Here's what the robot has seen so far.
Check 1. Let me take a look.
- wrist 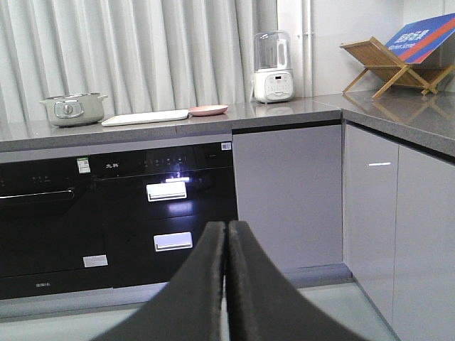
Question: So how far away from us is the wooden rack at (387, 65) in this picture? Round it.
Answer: 1.7 m

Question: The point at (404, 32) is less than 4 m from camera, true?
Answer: yes

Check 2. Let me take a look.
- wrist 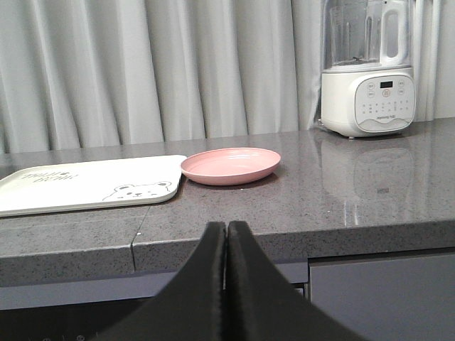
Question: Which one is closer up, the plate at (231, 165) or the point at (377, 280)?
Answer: the point at (377, 280)

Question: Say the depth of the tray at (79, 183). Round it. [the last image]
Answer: 0.7 m

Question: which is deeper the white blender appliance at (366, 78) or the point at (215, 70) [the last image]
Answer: the point at (215, 70)

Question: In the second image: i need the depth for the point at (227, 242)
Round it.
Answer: 0.1 m

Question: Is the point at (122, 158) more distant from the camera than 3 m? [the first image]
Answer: no

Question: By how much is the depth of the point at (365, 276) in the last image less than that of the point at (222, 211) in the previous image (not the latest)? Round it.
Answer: 1.1 m

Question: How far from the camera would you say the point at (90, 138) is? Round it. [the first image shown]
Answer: 1.4 m

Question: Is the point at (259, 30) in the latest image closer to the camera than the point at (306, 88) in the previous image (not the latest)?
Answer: yes

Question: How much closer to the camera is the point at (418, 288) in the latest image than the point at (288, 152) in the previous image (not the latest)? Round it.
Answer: 1.0 m

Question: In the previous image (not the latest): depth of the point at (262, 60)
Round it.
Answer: 1.9 m

